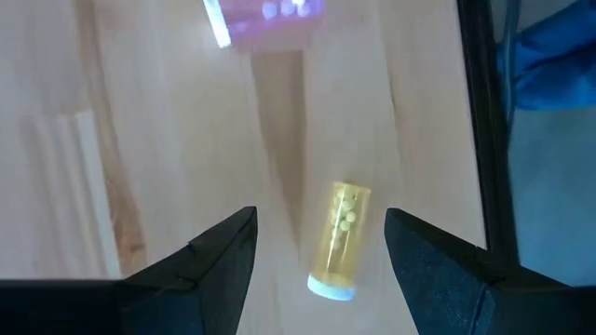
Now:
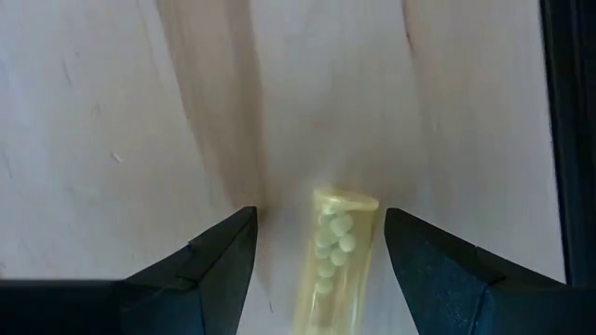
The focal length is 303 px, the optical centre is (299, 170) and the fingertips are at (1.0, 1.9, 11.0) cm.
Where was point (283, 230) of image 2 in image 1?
[312, 204]
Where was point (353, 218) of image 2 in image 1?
[355, 201]
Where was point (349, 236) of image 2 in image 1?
[352, 213]
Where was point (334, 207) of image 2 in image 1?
[344, 192]
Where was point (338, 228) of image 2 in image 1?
[346, 207]
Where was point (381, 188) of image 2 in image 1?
[373, 182]
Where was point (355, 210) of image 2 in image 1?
[356, 194]
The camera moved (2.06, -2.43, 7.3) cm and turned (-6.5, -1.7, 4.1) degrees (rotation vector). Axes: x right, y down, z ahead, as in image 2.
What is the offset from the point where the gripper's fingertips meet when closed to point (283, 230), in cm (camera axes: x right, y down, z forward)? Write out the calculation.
In image 1: (312, 204)
Lens distortion: small
Without the rotation = (312, 204) rotated by (6.5, 1.7, -4.1) degrees = (322, 168)
Disparity in y = 168 - 230 = -62 px
Pixels from centre = 168 - 170 = -2 px
Depth = (focal length × move down - pixels from centre × move ahead) / disparity = (303 × (-2.43) - (-2) × 7.3) / (-62) = (-736.29 - (-14.6)) / (-62) = -721.69 / (-62) = 11.6 cm
Right of the camera = (x - centre x) × depth / focal length = (283 - 299) × 11.6 / 303 = -0.6 cm
Down from the camera = (y - centre y) × depth / focal length = (230 - 170) × 11.6 / 303 = 2.3 cm
From the fingertips = (right, down, depth) - fingertips = (-0.6, 2.3, 11.6) - (1.0, 1.9, 11.0) = (-1.6, 0.4, 0.6) cm
Between the fingers? yes
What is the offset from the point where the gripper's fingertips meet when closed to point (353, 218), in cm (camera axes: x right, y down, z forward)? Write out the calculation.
In image 1: (355, 201)
Lens distortion: small
Without the rotation = (355, 201) rotated by (6.5, 1.7, -4.1) degrees = (365, 162)
Disparity in y = 162 - 218 = -56 px
Pixels from centre = 162 - 170 = -8 px
Depth = (focal length × move down - pixels from centre × move ahead) / disparity = (303 × (-2.43) - (-8) × 7.3) / (-56) = (-736.29 - (-58.4)) / (-56) = -677.89 / (-56) = 12.1 cm
Right of the camera = (x - centre x) × depth / focal length = (353 - 299) × 12.1 / 303 = 2.2 cm
Down from the camera = (y - centre y) × depth / focal length = (218 - 170) × 12.1 / 303 = 1.9 cm
From the fingertips = (right, down, depth) - fingertips = (2.2, 1.9, 12.1) - (1.0, 1.9, 11.0) = (1.2, 0.0, 1.1) cm
Between the fingers? maybe
